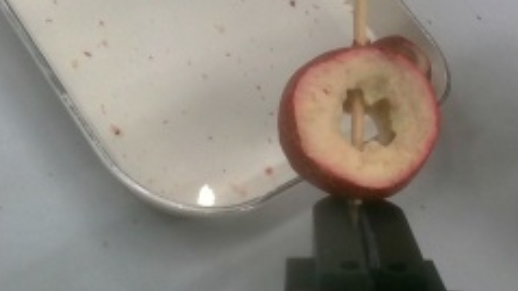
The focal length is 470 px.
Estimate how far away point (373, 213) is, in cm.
9.7
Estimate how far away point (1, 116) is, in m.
0.13
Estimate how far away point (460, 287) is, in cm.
17.4
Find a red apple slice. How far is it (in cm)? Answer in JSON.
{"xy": [363, 174], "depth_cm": 8.7}
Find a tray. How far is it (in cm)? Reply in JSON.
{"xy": [167, 31], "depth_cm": 16.1}
